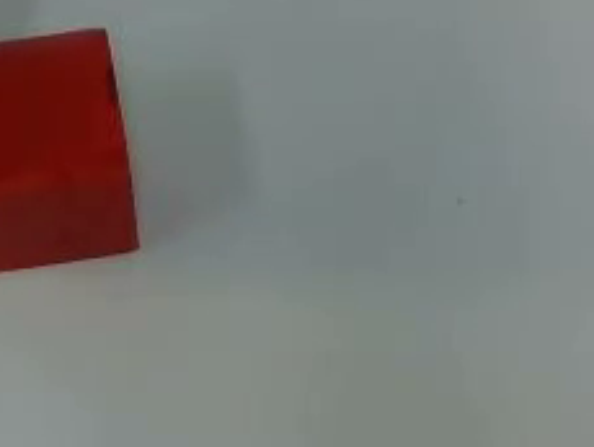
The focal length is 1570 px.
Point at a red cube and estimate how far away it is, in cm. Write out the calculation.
Pixel: (40, 153)
Edge pixels: (22, 40), (54, 265)
Size in the image = √((54 − 22)² + (265 − 40)²) = 227 px
Actual size ≈ 6.6 cm
Depth = focal length × actual size / size in the image = 1570 × 6.6 / 227 = 45.6 cm
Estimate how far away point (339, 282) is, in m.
0.47
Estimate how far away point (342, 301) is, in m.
0.47
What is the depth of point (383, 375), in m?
0.46
